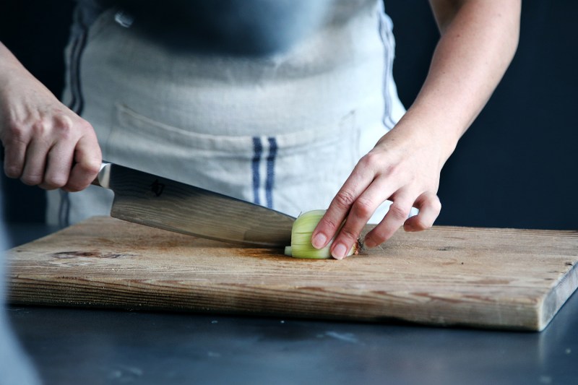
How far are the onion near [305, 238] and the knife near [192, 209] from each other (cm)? Roughly 13.0 cm.
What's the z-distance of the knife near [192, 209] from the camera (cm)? It's about 107.1 cm away.
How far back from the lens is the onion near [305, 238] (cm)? About 100.8 cm.
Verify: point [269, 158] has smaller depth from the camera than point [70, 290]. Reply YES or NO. NO.
